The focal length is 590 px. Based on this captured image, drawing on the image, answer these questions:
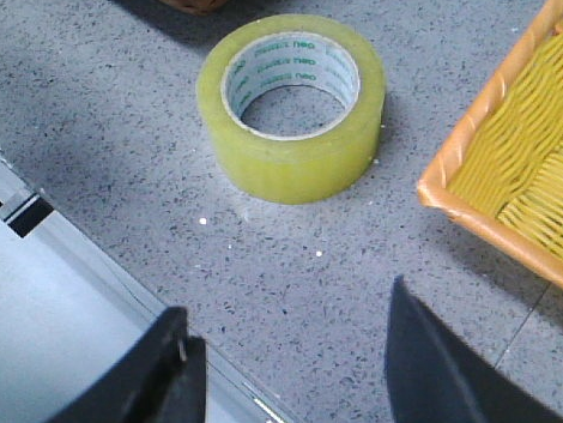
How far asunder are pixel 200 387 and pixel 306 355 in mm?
212

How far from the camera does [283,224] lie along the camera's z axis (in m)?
0.35

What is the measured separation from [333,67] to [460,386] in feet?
1.02

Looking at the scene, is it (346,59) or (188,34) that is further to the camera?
(188,34)

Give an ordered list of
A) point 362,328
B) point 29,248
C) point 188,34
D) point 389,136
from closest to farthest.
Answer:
point 362,328, point 389,136, point 188,34, point 29,248

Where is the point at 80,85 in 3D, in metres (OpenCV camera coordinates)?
(-0.142, -0.089, 0.415)

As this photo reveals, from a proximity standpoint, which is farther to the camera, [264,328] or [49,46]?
[49,46]

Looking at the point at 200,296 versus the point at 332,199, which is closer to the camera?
the point at 200,296

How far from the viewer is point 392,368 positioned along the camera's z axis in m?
0.11

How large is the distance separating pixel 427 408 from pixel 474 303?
249mm

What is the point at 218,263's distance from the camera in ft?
1.13

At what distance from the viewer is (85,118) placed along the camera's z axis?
15.78 inches

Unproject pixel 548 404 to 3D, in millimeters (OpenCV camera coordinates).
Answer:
(131, 95, 298)

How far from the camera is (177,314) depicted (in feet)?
0.35

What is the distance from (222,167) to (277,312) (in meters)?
0.10

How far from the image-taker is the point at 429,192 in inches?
10.90

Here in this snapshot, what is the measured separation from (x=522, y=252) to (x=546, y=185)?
0.10 m

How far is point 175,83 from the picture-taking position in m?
0.41

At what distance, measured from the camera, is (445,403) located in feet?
0.27

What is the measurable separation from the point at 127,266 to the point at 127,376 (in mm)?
269

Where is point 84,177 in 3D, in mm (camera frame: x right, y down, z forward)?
(-126, -22, 379)

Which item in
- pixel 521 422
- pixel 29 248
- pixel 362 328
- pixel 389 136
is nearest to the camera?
pixel 521 422

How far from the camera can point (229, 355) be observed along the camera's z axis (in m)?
0.32
